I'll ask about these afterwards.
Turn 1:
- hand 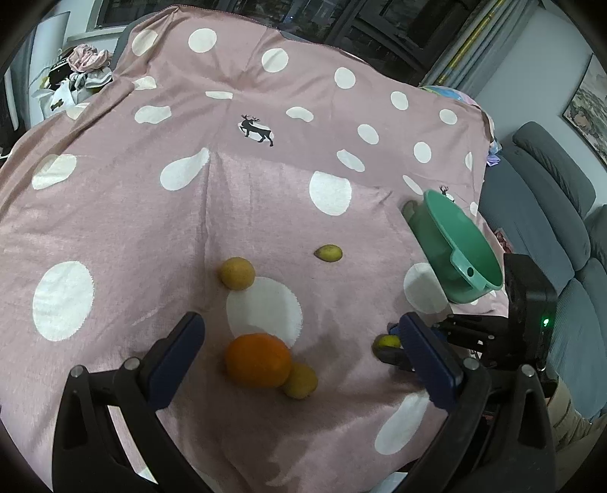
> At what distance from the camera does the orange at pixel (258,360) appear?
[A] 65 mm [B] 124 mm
[B]
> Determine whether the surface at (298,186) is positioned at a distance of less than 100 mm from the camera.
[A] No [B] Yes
[A]
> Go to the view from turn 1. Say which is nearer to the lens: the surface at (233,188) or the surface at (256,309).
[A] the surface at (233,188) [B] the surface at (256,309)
[B]
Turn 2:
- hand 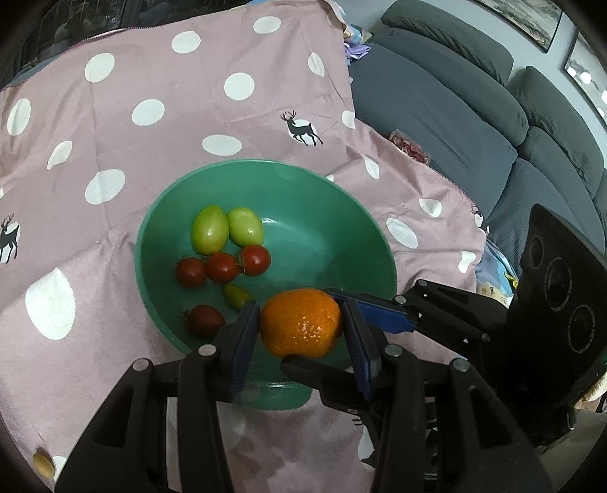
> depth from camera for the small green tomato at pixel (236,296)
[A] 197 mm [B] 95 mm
[A]
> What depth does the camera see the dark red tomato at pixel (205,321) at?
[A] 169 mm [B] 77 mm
[A]
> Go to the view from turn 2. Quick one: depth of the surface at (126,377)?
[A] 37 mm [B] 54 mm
[B]
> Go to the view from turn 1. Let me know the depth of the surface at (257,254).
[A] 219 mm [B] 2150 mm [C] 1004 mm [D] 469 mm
[A]
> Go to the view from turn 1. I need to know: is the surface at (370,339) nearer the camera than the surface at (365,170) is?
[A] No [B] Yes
[B]
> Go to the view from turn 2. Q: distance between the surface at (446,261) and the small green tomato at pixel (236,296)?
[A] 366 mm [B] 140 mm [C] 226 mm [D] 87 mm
[A]
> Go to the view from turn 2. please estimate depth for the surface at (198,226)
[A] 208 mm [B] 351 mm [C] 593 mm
[A]
